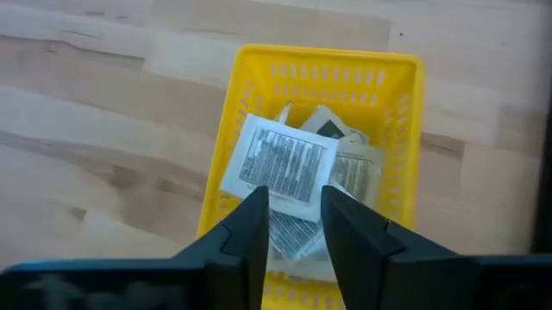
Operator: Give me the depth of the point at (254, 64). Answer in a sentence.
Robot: The camera is separated from the point at (254, 64) by 18.5 centimetres.
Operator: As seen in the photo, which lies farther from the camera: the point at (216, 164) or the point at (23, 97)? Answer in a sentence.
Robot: Between the point at (216, 164) and the point at (23, 97), the one lying at greater depth is the point at (23, 97).
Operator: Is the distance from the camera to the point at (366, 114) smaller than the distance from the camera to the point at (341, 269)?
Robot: no
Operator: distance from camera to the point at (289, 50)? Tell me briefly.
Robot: The depth of the point at (289, 50) is 17.4 centimetres.
